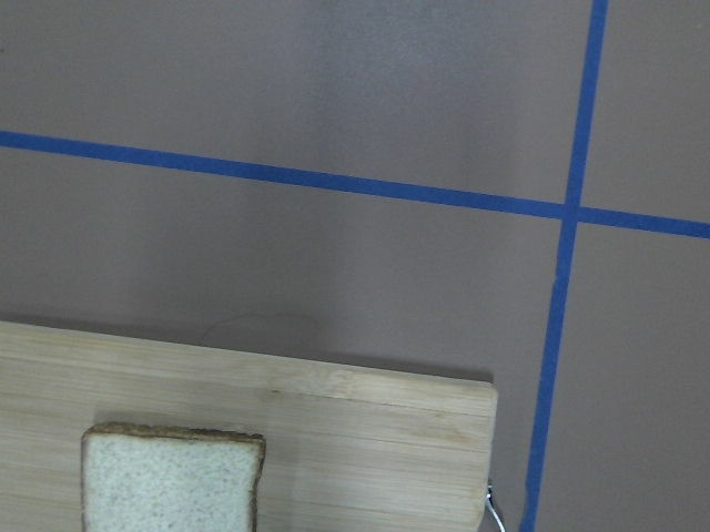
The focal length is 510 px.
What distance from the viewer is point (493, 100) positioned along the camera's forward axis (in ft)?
1.082

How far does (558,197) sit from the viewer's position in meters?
0.330

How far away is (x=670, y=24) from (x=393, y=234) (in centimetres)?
22.3

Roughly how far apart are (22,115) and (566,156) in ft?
1.161

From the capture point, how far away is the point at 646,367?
13.11 inches

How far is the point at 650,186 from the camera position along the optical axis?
329 mm

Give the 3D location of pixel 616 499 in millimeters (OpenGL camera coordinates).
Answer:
(171, -154, -336)

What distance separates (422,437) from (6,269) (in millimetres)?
291

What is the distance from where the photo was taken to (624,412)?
334 millimetres

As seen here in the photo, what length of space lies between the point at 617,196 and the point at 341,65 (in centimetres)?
19.7

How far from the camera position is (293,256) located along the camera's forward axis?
13.12 inches

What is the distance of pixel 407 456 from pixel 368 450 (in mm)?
24

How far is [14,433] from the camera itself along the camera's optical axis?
32.1 cm

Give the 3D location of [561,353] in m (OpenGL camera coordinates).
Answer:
(0.133, -0.058, -0.333)

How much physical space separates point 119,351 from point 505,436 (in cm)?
25.2

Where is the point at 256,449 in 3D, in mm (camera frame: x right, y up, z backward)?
(-60, -111, -307)

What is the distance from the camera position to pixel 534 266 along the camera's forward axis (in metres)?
0.331

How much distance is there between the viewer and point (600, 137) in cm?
32.9
